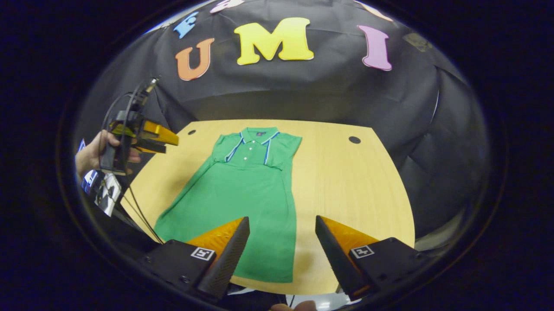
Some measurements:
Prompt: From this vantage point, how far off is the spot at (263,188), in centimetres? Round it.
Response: roughly 36 cm

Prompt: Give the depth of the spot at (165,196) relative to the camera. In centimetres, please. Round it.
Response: roughly 33 cm

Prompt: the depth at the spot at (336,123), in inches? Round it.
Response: roughly 25 in

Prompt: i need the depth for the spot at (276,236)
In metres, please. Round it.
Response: roughly 0.25 m

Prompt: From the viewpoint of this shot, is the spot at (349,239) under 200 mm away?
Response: yes

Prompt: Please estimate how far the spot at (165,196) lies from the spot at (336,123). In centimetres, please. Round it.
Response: roughly 82 cm

